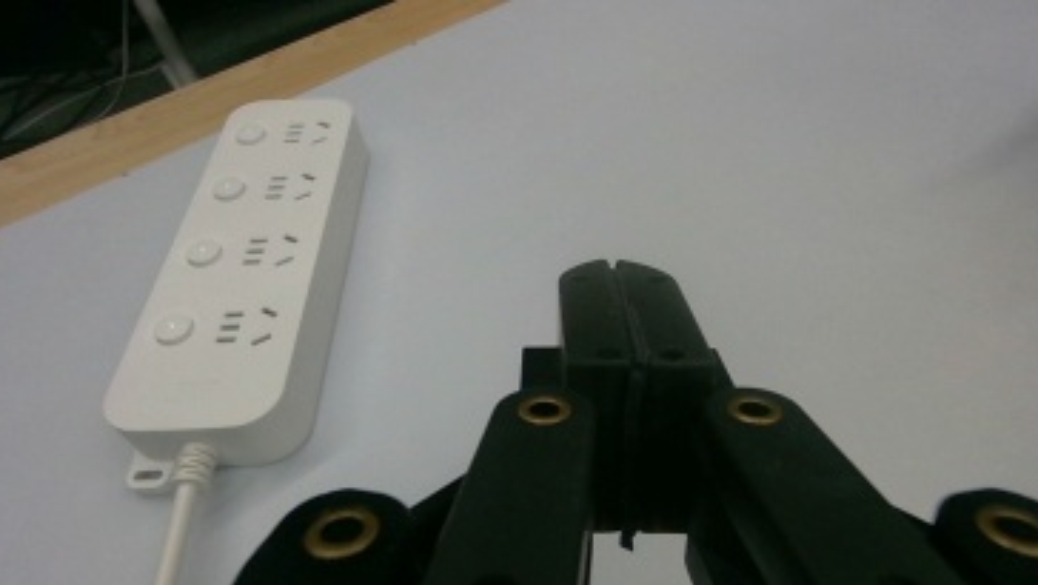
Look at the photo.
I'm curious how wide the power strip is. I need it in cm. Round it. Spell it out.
eight centimetres
